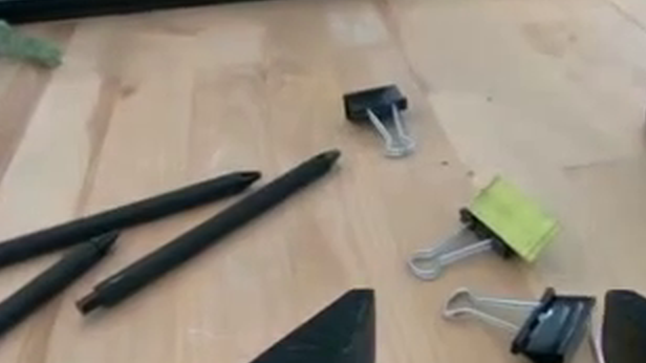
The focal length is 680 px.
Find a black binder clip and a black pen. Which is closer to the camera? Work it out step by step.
Black binder clip: pixel (374, 105), depth ≈ 38.3 cm
Black pen: pixel (240, 215), depth ≈ 31.3 cm
Depths: 31.3 < 38.3
Closer: black pen
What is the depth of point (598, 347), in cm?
24.9
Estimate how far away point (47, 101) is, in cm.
42.3
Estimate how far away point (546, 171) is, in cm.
34.9
